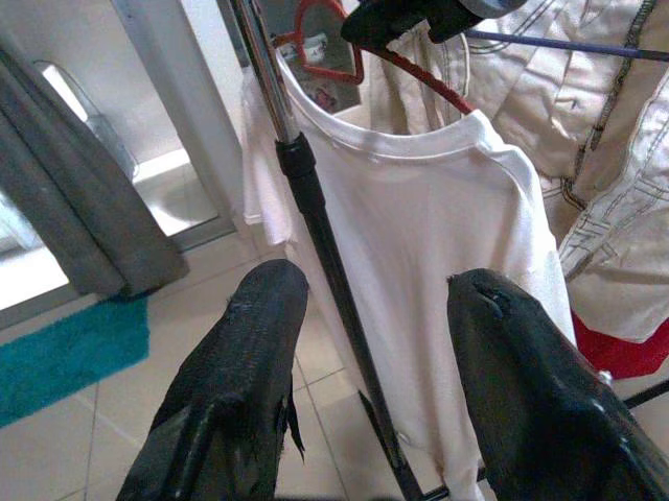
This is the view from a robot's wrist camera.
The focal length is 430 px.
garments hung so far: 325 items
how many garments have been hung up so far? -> 325 items have been hung so far.
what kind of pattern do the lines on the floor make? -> a grid of tiles
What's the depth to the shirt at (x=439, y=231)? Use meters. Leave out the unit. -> 0.370
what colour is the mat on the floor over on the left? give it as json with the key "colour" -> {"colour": "teal"}
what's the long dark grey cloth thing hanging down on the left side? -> it's a curtain.
